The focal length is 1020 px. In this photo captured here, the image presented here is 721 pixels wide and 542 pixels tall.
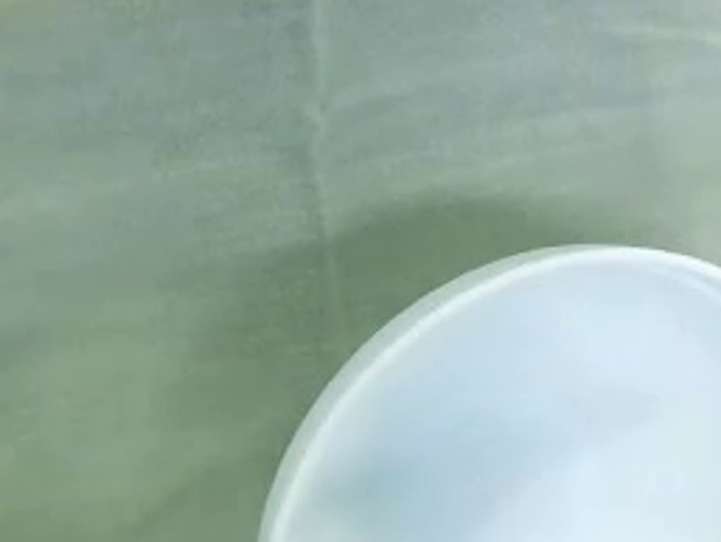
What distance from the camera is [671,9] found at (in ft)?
0.73

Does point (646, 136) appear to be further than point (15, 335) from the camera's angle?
Yes

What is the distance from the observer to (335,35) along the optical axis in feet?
0.65

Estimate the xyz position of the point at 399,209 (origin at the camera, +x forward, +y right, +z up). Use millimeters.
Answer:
(210, 8, 13)

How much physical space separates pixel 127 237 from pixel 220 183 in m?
0.02

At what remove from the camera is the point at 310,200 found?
0.20 meters

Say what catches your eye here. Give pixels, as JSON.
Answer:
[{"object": "bowl", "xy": [579, 498]}]

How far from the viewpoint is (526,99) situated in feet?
0.70

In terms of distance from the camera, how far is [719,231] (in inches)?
9.60

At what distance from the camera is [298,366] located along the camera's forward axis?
20.7cm

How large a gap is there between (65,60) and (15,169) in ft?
0.08

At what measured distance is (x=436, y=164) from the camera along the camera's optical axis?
21.0 cm

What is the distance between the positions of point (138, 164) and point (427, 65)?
62mm

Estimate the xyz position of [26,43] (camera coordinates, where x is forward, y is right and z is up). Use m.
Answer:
(0.183, -0.063, 0.044)

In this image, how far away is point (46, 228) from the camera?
186 mm

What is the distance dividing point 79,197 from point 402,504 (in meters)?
0.09
